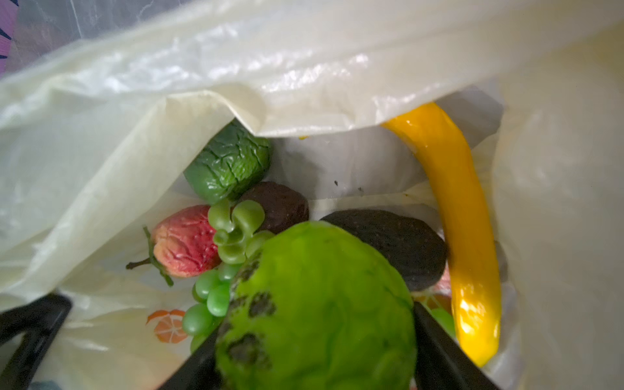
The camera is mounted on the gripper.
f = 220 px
Suppose someone at the camera is told the bumpy green fruit at (280,333) is rightward of the dark purplish fruit at (404,239). Were they told the truth? Answer: no
If a tool sits on the right side of the dark purplish fruit at (404,239) in the camera's view and pushes it sideways, will the dark purplish fruit at (404,239) move away from the gripper? Answer: no
